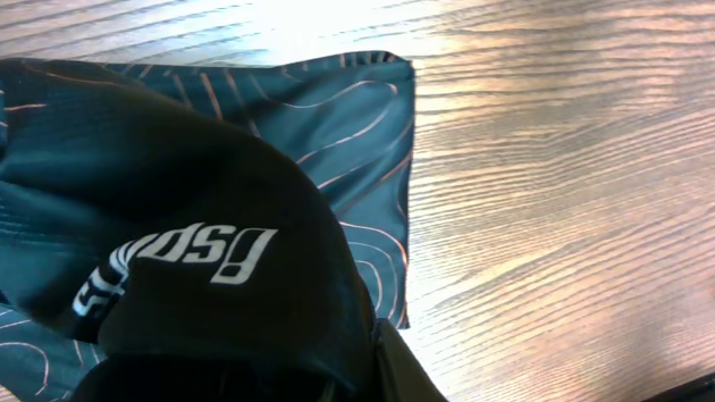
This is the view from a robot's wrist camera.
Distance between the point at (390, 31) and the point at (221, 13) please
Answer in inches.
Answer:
Somewhere around 3.5 in.
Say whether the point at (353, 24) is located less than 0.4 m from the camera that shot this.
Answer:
yes
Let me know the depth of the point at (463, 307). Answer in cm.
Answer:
Looks like 27.6 cm.
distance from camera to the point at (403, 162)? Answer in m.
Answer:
Roughly 0.217 m.
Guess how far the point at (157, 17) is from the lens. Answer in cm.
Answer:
I'd say 17.6 cm.
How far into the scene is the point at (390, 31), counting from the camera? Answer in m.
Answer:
It's roughly 0.205 m from the lens.
